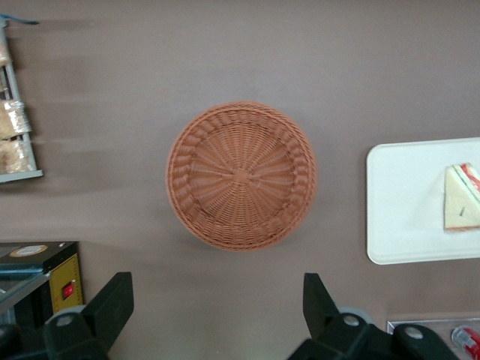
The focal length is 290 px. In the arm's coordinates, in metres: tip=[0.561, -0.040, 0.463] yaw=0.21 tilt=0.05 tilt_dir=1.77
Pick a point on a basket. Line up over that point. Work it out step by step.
Basket: at (241, 175)
Where the gripper would land: (235, 184)
Offset right in the image ~ 0.014 m
Offset up in the image ~ 0.019 m
Image right, in the arm's axes = (cos(yaw), sin(yaw)) = (cos(0.21), sin(0.21)) = (0.978, 0.208)
Image up, in the arm's axes = (-sin(yaw), cos(yaw)) = (-0.208, 0.978)
Move = offset right * image right + offset up * image up = 0.014 * (0.978, 0.208) + 0.019 * (-0.208, 0.978) = (0.010, 0.021) m
New position = tip + move = (0.561, -0.040) + (0.010, 0.021) = (0.571, -0.019) m
Length of the move = sqrt(0.010**2 + 0.021**2) = 0.023 m
Already lined up (within 0.02 m)? 0.023 >= 0.02, so no
